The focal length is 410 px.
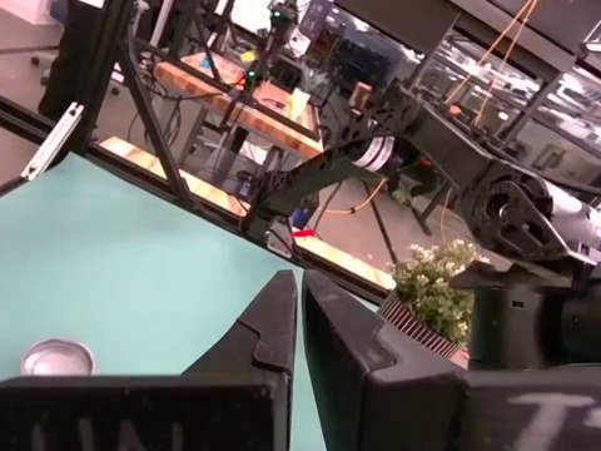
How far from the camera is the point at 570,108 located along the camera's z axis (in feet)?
13.71

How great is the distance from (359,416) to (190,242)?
66.2 cm

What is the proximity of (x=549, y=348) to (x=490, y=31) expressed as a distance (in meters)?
4.29

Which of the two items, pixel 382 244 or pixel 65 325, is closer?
pixel 65 325

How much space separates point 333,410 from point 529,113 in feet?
15.68

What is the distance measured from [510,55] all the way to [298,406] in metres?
4.26

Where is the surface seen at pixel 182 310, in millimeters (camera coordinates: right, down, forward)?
(-162, 116, 553)

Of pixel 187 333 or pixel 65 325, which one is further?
pixel 187 333

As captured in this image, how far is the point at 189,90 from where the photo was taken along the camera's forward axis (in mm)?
1540

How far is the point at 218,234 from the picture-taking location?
2.493ft

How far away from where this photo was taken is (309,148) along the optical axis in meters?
1.58

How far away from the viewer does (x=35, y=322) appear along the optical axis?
422 millimetres

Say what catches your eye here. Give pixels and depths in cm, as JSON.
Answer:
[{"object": "mat", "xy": [97, 264], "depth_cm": 53.8}]

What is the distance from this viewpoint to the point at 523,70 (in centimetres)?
396.6

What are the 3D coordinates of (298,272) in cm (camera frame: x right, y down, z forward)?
(-0.5, 8.8, 77.7)

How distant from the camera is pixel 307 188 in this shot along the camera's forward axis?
66.5cm

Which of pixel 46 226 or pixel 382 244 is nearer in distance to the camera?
pixel 46 226

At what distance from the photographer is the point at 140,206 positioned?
27.68 inches
